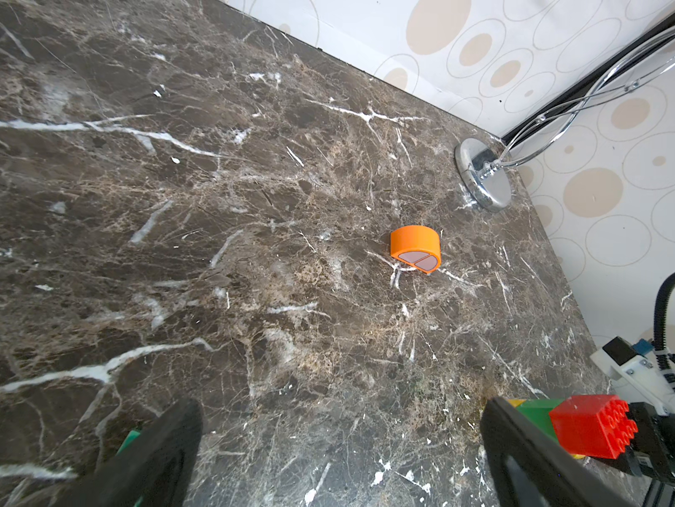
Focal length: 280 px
How far away does the spot at 460,355 sit from the point where this was shot? Answer in cm. Roughly is fine. Use a full sentence.
=> In this image, the depth of the spot at 460,355 is roughly 34 cm.
how far the spot at 460,355 from the spot at 273,175
Answer in cm. Roughly is fine. Use a full sentence.
=> The estimated distance from the spot at 273,175 to the spot at 460,355 is 29 cm.
Next: the spot at 363,100 or the spot at 273,175, which is closer to the camera? Use a full sentence.
=> Out of the spot at 363,100 and the spot at 273,175, closest to the camera is the spot at 273,175.
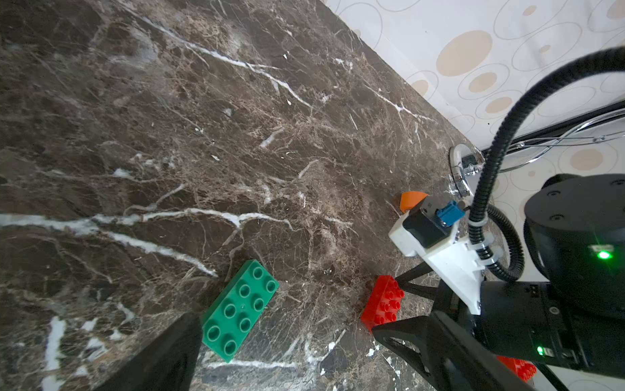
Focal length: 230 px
How far away does the spot at 228,242 sit from the point where this was shot? Answer in cm. Roughly is fine. Use a full sentence.
=> In this image, the depth of the spot at 228,242 is roughly 20 cm.
how far the spot at 288,386 from the spot at 448,110
Answer in cm. Roughly is fine. Use a full sentence.
=> The estimated distance from the spot at 448,110 to the spot at 288,386 is 72 cm.
Next: the spot at 265,169 or the spot at 426,125, which is closer to the camera? Use a full sentence.
=> Out of the spot at 265,169 and the spot at 426,125, closest to the camera is the spot at 265,169.
